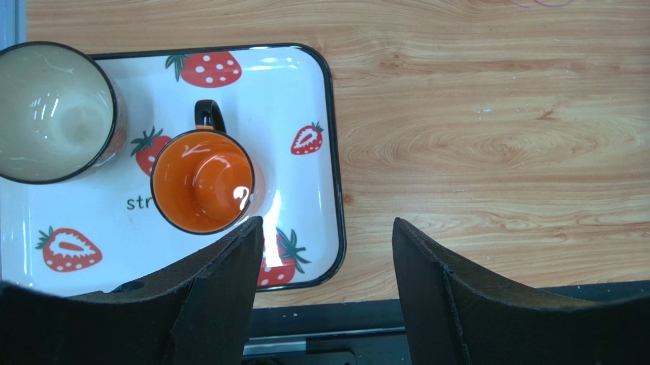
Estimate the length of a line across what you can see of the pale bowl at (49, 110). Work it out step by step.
Real size ≈ 12.4 cm
Opposite edges: (58, 44), (58, 181)
Size in pixels = 181 − 44 = 137 px
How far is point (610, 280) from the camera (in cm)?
38.6
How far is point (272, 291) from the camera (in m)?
0.352
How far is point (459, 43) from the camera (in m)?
0.393
